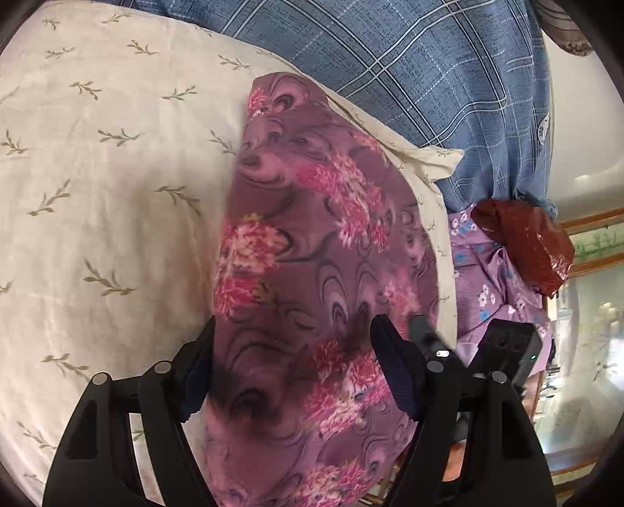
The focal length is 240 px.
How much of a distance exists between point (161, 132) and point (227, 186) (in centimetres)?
5.4

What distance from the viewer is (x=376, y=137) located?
11.07 inches

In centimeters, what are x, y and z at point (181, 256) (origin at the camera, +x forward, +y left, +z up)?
(11.0, 6.0, 0.0)

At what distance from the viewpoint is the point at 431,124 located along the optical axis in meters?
0.280

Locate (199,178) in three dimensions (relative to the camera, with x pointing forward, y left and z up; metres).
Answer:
(0.122, 0.058, 0.045)

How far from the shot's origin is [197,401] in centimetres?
6.8

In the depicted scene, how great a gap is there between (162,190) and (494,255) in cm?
60.9

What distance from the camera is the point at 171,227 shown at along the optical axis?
0.108 m

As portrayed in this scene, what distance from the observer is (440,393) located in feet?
0.180

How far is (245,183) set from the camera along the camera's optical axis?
0.346 ft

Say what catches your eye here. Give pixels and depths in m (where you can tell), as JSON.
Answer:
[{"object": "lilac flowered garment", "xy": [491, 280], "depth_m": 0.376}, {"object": "blue plaid bedcover", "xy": [429, 70], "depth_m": 0.209}, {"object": "cream leaf-print sheet", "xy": [101, 187], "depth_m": 0.082}, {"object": "dark red shiny bag", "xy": [530, 241]}]

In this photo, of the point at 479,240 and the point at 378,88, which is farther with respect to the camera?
the point at 479,240

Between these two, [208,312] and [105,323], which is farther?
[208,312]

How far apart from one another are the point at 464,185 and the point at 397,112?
247 mm

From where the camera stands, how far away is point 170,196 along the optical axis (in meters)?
0.110

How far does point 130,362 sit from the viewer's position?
0.266 ft

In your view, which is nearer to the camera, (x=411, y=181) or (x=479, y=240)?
(x=411, y=181)

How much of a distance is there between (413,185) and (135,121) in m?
0.346
